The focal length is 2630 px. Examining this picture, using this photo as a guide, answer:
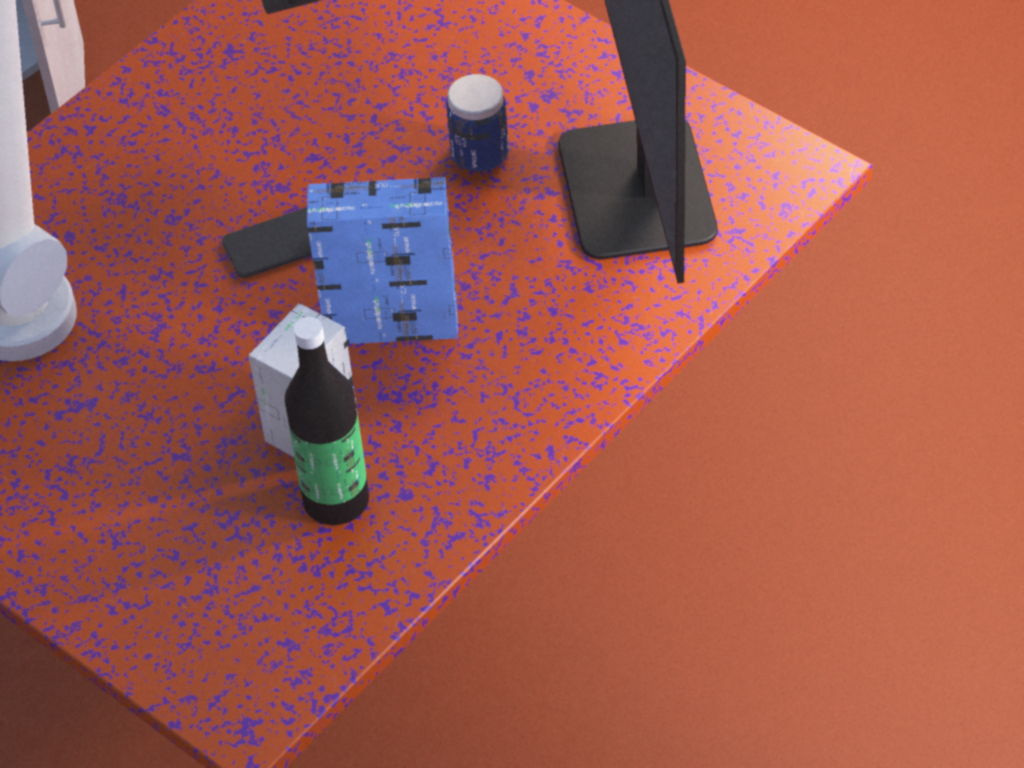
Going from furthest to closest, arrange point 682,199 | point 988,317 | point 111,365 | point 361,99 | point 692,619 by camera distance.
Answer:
point 988,317 > point 692,619 > point 361,99 > point 111,365 > point 682,199

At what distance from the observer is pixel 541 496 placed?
298.5 centimetres

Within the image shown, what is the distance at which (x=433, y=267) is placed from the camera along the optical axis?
9.957 feet

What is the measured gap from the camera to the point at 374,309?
309.0 cm

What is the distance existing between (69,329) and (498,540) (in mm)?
607

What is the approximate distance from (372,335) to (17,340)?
421 mm

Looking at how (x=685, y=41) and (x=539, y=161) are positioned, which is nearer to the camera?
(x=539, y=161)

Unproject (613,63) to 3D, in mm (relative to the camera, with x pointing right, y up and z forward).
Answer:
(132, 416, 3417)

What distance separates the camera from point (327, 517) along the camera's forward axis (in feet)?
9.71

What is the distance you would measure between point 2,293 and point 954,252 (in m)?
1.61

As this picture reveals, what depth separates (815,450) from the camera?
3.80 metres

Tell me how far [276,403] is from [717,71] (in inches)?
61.11

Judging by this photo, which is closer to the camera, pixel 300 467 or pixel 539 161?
pixel 300 467

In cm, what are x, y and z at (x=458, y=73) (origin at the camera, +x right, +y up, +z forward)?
(-7.0, 40.4, 341.8)

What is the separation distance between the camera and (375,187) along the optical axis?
9.831 ft

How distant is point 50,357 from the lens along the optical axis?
3146 mm

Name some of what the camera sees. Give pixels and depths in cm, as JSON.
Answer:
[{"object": "phone", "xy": [269, 244], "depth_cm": 323.4}, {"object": "bottle", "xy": [325, 432], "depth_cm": 283.9}]

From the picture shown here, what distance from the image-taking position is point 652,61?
9.567ft
